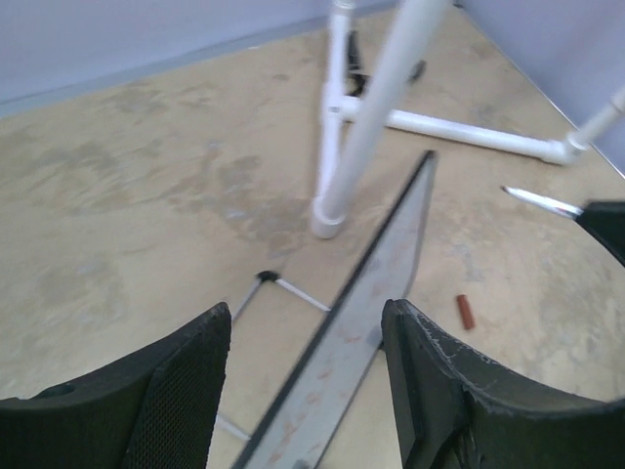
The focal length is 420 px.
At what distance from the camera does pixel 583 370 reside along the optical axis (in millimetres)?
481

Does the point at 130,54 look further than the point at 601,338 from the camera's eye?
Yes

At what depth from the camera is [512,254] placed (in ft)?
1.771

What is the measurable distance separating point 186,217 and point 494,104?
51.3cm

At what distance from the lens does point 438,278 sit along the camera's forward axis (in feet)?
1.662

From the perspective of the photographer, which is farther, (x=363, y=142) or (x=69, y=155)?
(x=69, y=155)

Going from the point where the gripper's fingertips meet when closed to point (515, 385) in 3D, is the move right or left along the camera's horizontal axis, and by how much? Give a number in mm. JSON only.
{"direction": "right", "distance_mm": 37}

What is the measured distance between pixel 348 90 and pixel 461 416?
0.605 meters

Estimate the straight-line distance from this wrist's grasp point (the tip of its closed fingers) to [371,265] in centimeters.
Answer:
12.3

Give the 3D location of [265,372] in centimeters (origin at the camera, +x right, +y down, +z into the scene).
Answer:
(-4.7, 14.0, 42.6)

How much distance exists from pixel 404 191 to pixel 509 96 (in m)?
0.518

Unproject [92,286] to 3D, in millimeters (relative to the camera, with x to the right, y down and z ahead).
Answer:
(-224, 54, 439)

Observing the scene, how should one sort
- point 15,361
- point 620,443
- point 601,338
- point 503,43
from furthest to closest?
point 503,43 > point 601,338 > point 15,361 > point 620,443

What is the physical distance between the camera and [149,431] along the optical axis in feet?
0.247

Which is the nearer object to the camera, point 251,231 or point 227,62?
point 251,231

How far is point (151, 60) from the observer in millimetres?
591

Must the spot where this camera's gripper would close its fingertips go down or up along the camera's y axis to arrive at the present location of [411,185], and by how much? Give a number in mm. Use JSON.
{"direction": "up", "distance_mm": 60}

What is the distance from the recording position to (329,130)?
55.0 cm

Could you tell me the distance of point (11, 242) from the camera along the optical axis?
1.471 ft

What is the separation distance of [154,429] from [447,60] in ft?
2.453

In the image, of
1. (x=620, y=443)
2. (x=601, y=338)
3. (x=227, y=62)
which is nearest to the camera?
(x=620, y=443)

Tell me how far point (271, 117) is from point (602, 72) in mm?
542

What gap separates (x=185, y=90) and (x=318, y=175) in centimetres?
22.3

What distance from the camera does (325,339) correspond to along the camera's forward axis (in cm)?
23.7

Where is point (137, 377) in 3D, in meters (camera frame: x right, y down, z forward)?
(-0.033, 0.027, 0.079)

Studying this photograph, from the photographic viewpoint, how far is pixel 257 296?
1.510ft

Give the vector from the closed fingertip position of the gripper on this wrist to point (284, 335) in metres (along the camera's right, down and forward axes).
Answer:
(-0.030, 0.081, 0.297)
